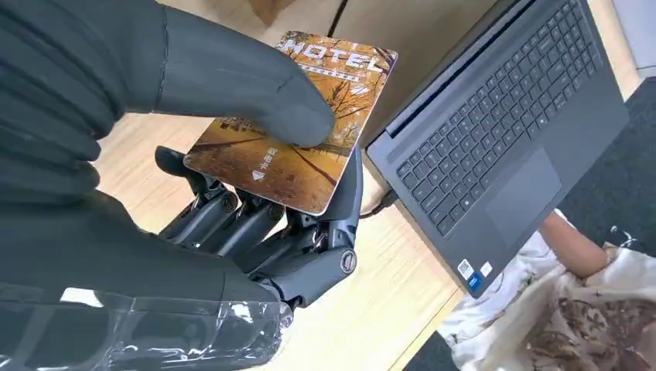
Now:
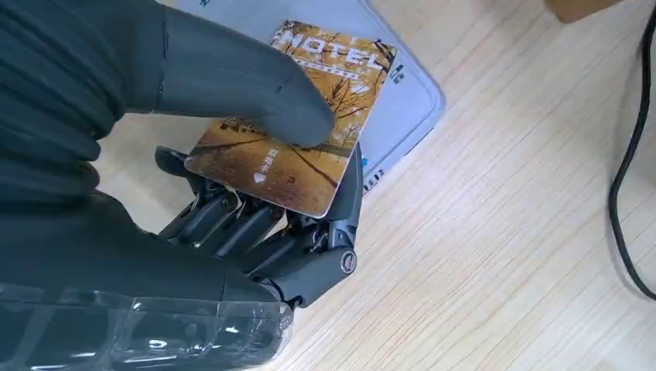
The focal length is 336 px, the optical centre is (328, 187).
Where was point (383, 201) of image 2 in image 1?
[128, 139]
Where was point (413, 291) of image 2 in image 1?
[156, 205]
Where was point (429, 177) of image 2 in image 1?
[165, 124]
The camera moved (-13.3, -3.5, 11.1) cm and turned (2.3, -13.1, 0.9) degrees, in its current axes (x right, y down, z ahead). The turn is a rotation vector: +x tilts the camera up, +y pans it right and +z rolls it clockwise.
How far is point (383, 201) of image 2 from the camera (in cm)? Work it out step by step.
In image 1: (128, 139)
Lens distortion: small
Corrected for the turn = (128, 139) rotated by (-2.3, 13.1, -0.9) degrees = (221, 159)
Disparity in x = 221 - 383 = -162 px
Pixels from centre = 221 - 328 = -107 px
Depth = (focal length * move right - pixels from centre * move ahead) / disparity = (336 * (-13.3) - (-107) * 11.1) / (-162) = (-4468.8 - (-1187.7)) / (-162) = -3281.1 / (-162) = 20.3 cm
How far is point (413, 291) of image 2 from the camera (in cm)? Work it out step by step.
In image 1: (156, 205)
Lens distortion: small
Corrected for the turn = (156, 205) rotated by (-2.3, 13.1, -0.9) degrees = (244, 218)
Disparity in x = 244 - 413 = -169 px
Pixels from centre = 244 - 328 = -84 px
Depth = (focal length * move right - pixels from centre * move ahead) / disparity = (336 * (-13.3) - (-84) * 11.1) / (-169) = (-4468.8 - (-932.4)) / (-169) = -3536.4 / (-169) = 20.9 cm
